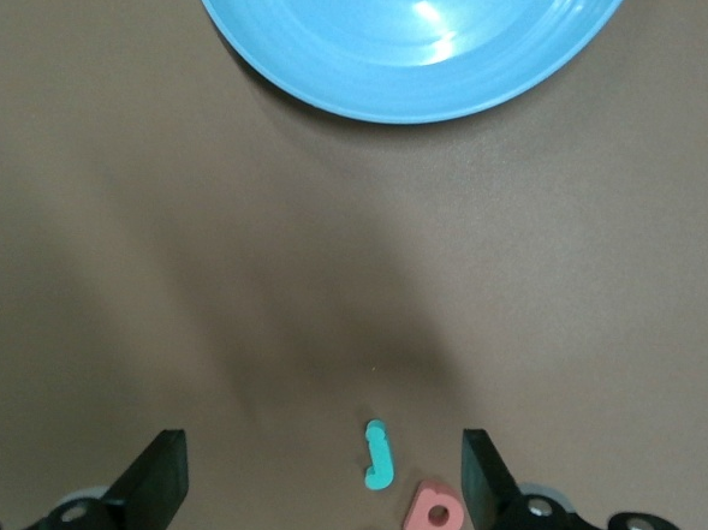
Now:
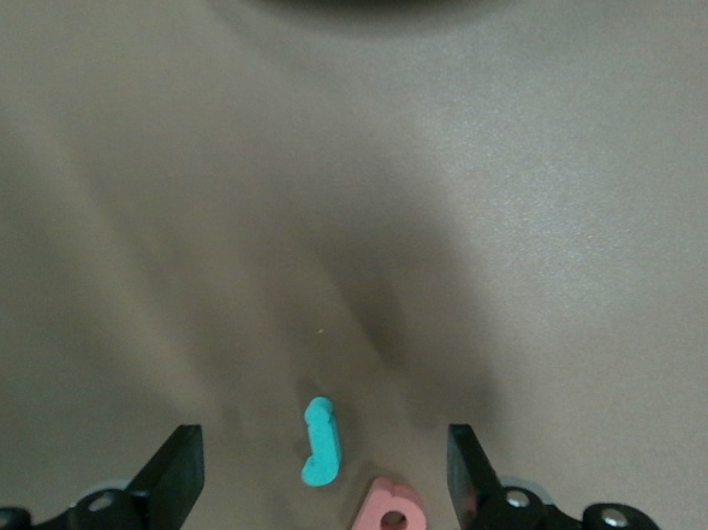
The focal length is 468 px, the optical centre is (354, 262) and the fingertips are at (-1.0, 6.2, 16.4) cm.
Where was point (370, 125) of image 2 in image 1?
[405, 212]
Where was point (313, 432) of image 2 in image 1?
[372, 447]
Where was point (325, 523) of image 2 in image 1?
[383, 519]
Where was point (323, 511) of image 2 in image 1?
[382, 510]
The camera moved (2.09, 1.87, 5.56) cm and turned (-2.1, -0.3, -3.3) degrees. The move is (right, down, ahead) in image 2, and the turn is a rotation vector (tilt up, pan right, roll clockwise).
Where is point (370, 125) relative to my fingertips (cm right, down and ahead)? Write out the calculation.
In image 1: (405, 212)
Lens distortion: small
Corrected for the turn = (405, 212) rotated by (2.1, 0.3, 3.3) degrees = (411, 198)
Shift in y = 198 - 125 = 73 px
Pixels from centre = 198 - 262 = -64 px
Depth = (focal length · move down - pixels from centre · move ahead) / shift = (468 · 1.87 - (-64) · 5.56) / 73 = (875.16 - (-355.84)) / 73 = 1231 / 73 = 16.9 cm
Right of the camera = (x - centre x) · depth / focal length = (370 - 354) · 16.9 / 468 = 0.6 cm
Down from the camera = (y - centre y) · depth / focal length = (125 - 262) · 16.9 / 468 = -4.9 cm
Offset = (right, down, depth) - fingertips = (0.6, -4.9, 16.9) - (-1.0, 6.2, 16.4) = (1.6, -11.1, 0.5) cm
If I closed now, would that point be between the fingertips? no
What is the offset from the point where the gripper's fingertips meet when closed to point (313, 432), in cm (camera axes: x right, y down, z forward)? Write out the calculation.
In image 1: (372, 447)
Lens distortion: small
Corrected for the turn = (372, 447) rotated by (2.1, 0.3, 3.3) degrees = (364, 428)
Shift in x = 364 - 313 = 51 px
Pixels from centre = 364 - 354 = 10 px
Depth = (focal length · move right - pixels from centre · move ahead) / shift = (468 · 2.09 - 10 · 5.56) / 51 = (978.12 - 55.6) / 51 = 922.52 / 51 = 18.1 cm
Right of the camera = (x - centre x) · depth / focal length = (313 - 354) · 18.1 / 468 = -1.6 cm
Down from the camera = (y - centre y) · depth / focal length = (432 - 262) · 18.1 / 468 = 6.6 cm
Offset = (right, down, depth) - fingertips = (-1.6, 6.6, 18.1) - (-1.0, 6.2, 16.4) = (-0.6, 0.4, 1.7) cm
If I closed now, would that point be between the fingertips? no
